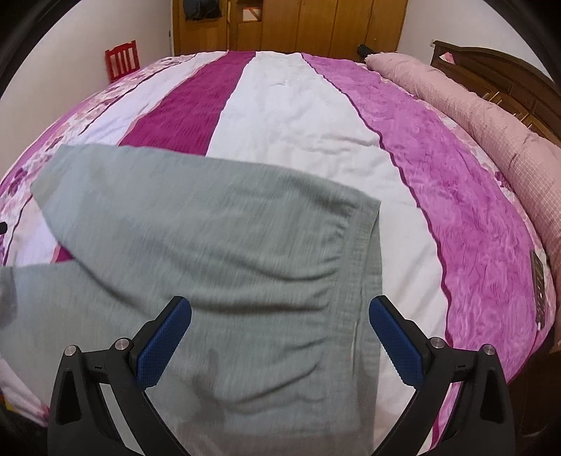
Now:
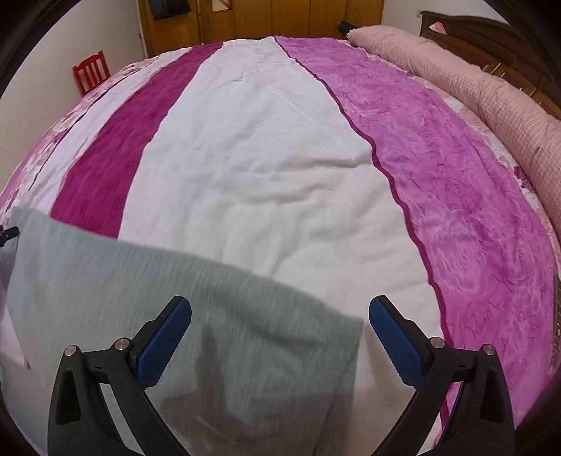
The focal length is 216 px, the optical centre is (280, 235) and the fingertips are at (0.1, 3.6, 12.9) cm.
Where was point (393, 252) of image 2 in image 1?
[393, 187]
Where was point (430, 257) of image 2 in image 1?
[417, 195]
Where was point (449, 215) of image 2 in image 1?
[431, 180]
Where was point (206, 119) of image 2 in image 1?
[266, 104]
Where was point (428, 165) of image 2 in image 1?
[418, 153]
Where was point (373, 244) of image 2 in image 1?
[380, 181]
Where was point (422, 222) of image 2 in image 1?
[411, 178]
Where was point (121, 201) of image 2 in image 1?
[206, 138]
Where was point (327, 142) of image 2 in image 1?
[351, 129]
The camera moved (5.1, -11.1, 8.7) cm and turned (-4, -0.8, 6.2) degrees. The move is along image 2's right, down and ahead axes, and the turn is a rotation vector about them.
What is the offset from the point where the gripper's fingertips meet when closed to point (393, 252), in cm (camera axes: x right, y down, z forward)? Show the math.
In image 1: (393, 187)
Lens distortion: too large to triangulate
Depth ≈ 15.9 cm
Right of the camera ≈ 9.2 cm
Down from the camera ≈ 1.4 cm
Offset = (right, down, depth) - fingertips = (9.2, 1.4, 15.9) - (0.1, 3.6, 12.9) = (9.1, -2.2, 3.0) cm
Between the fingers? no
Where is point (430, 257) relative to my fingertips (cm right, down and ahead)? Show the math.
In image 1: (417, 195)
Lens distortion: too large to triangulate
Depth ≈ 15.4 cm
Right of the camera ≈ 13.0 cm
Down from the camera ≈ 2.0 cm
Offset = (right, down, depth) - fingertips = (13.0, 2.0, 15.4) - (0.1, 3.6, 12.9) = (12.9, -1.6, 2.5) cm
Between the fingers? no
